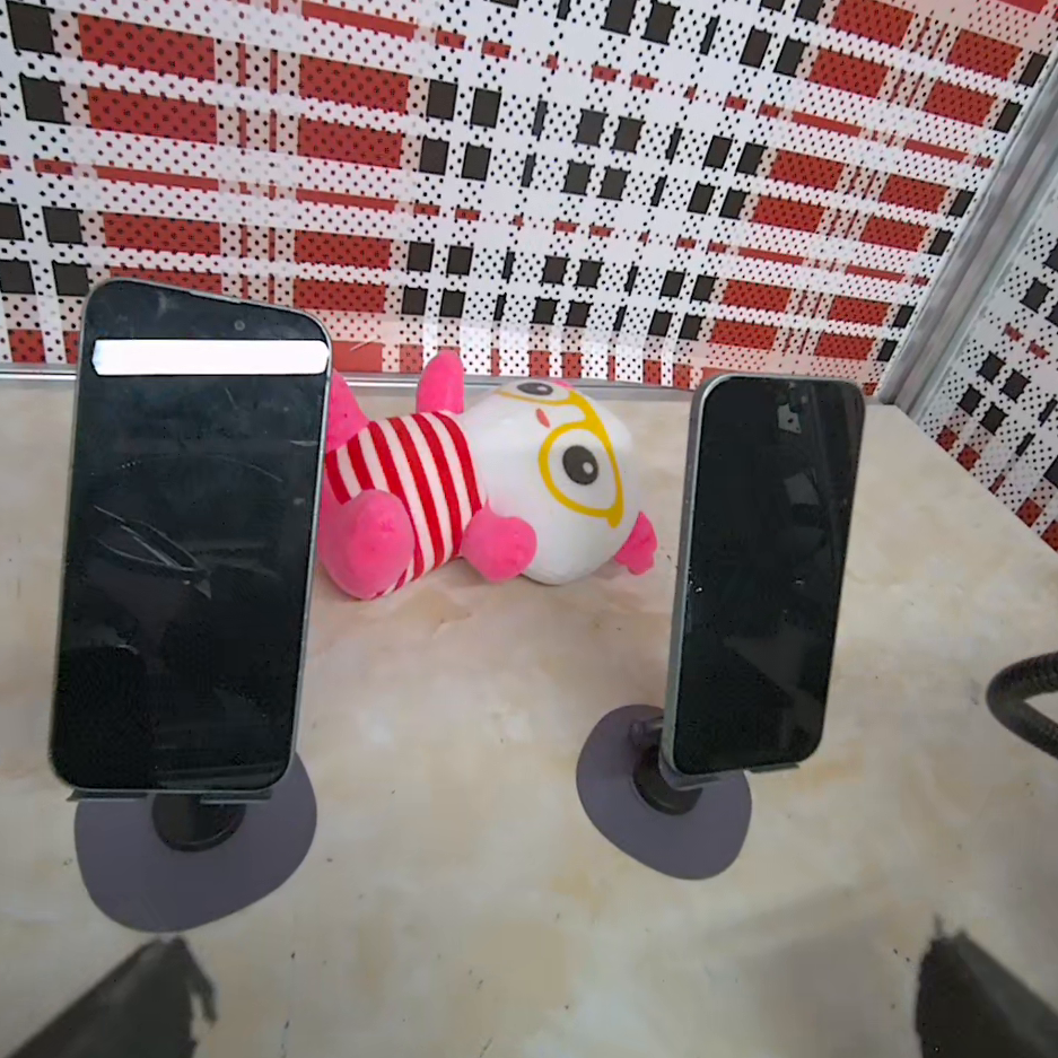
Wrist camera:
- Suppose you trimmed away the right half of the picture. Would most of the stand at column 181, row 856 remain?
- Yes.
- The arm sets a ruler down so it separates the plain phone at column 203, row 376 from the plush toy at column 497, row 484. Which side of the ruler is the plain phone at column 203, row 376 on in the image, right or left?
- Left.
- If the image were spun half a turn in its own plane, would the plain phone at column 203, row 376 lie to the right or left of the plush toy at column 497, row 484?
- Right.
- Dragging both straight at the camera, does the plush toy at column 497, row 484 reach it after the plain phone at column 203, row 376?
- Yes.
